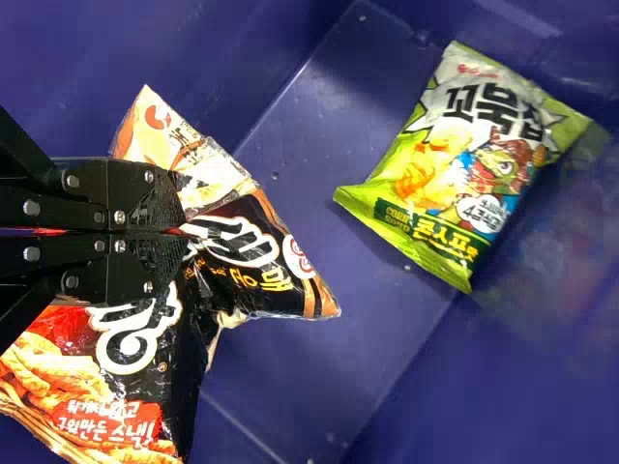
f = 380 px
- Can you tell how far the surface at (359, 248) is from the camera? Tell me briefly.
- About 0.279 meters.
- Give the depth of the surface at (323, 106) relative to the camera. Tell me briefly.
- 0.294 meters from the camera.
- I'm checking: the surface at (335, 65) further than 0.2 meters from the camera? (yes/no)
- yes
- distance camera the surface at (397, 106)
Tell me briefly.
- Maybe 0.286 meters.
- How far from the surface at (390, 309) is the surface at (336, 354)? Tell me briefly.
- Straight line: 0.050 meters.
